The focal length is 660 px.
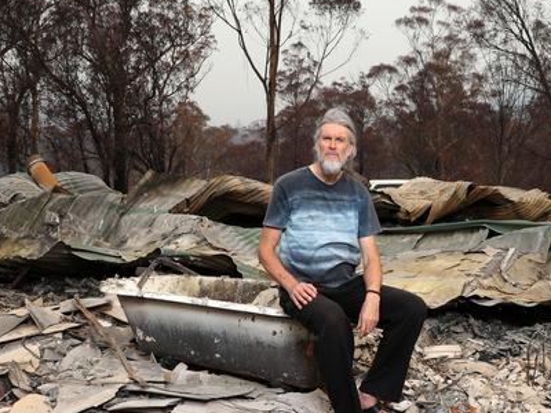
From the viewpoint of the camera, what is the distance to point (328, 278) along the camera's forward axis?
126 inches

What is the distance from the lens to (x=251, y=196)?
7.80 metres

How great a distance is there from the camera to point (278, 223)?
323 centimetres

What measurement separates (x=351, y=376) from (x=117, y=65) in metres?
16.3

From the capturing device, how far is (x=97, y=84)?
18461 millimetres

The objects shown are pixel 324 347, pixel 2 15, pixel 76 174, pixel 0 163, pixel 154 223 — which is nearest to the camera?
pixel 324 347

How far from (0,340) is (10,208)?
3.25m

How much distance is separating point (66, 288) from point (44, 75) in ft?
48.3

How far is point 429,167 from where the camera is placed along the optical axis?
112 ft

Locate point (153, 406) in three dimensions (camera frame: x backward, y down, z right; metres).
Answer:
(-3.28, 0.99, -0.60)

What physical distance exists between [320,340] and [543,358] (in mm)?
1799

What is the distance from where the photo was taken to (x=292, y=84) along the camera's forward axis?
3164cm

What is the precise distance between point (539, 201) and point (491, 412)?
4671mm

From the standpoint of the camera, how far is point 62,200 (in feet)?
24.1

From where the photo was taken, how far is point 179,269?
514 cm

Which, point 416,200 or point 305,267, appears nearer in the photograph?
point 305,267

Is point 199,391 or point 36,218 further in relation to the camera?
point 36,218

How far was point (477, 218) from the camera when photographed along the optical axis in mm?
7457

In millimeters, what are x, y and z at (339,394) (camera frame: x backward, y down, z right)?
(-2901, 838, 286)

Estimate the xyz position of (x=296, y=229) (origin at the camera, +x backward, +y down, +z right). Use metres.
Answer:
(-3.21, 0.11, 0.11)

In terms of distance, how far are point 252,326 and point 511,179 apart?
102ft

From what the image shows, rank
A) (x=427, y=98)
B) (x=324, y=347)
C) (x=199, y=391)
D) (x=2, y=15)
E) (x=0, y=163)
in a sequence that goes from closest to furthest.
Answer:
(x=324, y=347) → (x=199, y=391) → (x=2, y=15) → (x=0, y=163) → (x=427, y=98)

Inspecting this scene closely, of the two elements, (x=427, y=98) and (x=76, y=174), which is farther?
(x=427, y=98)
